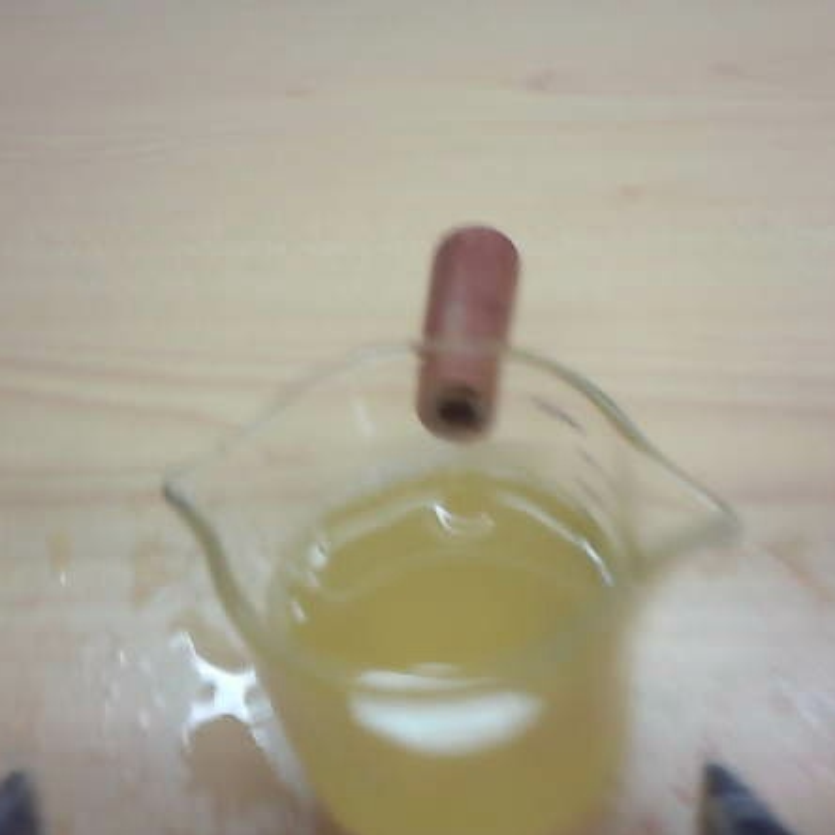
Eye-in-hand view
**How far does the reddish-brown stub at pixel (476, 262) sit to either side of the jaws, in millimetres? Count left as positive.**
-13

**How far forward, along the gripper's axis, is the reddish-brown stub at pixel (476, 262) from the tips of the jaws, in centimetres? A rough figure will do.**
9

